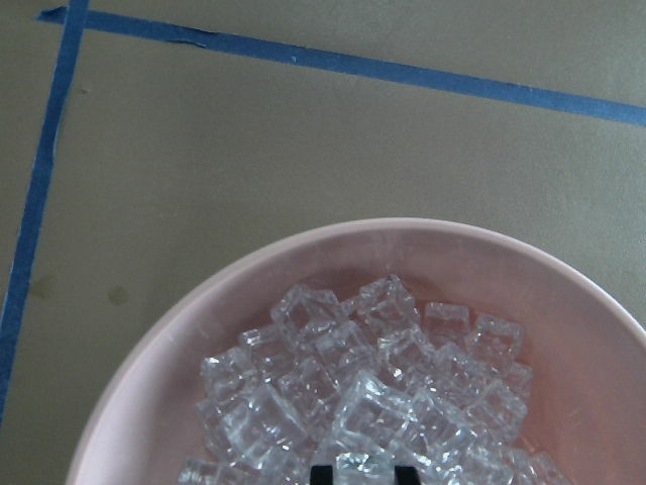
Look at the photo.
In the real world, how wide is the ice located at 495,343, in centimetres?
Approximately 2.2cm.
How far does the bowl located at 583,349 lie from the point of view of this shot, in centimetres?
Looks like 17.0cm.
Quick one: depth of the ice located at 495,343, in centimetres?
I'd say 19.8cm.
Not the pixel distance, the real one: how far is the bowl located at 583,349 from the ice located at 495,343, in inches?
approx 1.4in
